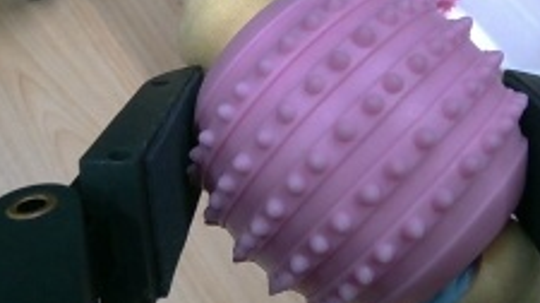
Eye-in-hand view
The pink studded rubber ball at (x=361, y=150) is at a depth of 7.5cm.
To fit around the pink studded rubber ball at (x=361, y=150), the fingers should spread 5.0cm.
